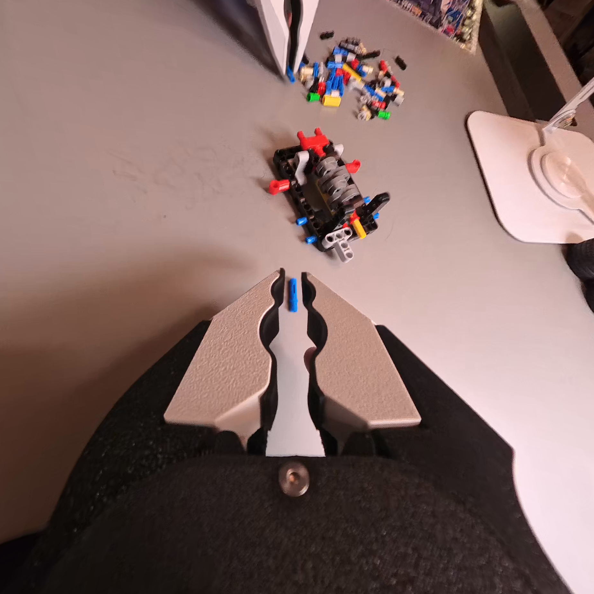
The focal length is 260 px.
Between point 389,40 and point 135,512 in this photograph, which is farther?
point 389,40

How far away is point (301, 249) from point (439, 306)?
4.94 inches

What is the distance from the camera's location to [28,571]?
4.1 cm

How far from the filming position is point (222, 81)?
22.2 cm

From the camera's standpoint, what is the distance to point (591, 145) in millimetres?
354

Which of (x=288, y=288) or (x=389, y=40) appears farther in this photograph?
(x=389, y=40)

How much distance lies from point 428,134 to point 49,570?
1.202ft

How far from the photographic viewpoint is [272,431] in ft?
0.517

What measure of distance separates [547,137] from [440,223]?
22.9cm

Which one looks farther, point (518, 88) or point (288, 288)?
point (518, 88)

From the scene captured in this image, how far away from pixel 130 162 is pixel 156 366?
0.172 meters

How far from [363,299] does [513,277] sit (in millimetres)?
166

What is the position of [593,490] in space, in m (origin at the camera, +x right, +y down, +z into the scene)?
(0.233, 0.152, 0.206)

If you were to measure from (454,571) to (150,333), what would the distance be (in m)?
0.162

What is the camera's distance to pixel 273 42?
0.214 meters

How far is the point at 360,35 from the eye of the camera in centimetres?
29.3

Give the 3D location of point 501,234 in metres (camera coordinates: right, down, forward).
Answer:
(0.206, -0.063, 0.263)

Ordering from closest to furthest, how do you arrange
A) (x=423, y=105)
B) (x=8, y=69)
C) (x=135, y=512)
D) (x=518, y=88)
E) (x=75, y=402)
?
1. (x=135, y=512)
2. (x=75, y=402)
3. (x=8, y=69)
4. (x=423, y=105)
5. (x=518, y=88)

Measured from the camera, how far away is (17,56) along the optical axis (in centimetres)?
18.0

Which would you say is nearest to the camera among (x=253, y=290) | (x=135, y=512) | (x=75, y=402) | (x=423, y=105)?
(x=135, y=512)

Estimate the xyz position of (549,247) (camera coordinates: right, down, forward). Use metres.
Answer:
(0.268, -0.053, 0.277)

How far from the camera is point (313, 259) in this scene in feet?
0.652

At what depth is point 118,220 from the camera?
0.551 feet
